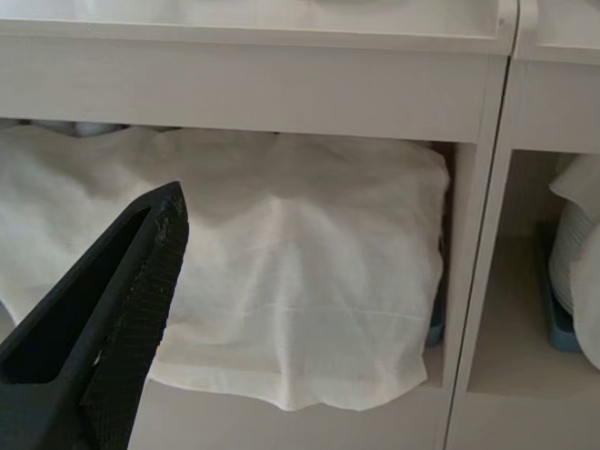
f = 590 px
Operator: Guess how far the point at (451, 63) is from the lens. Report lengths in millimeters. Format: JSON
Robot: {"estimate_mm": 497}
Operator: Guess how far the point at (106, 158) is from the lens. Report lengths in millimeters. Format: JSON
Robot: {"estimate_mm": 905}
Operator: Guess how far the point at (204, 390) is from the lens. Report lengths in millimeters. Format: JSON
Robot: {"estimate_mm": 840}
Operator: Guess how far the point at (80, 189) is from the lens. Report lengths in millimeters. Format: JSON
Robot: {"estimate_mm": 883}
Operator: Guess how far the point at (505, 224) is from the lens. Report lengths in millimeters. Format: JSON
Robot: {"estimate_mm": 971}
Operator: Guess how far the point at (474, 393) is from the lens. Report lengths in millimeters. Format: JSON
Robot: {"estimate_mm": 781}
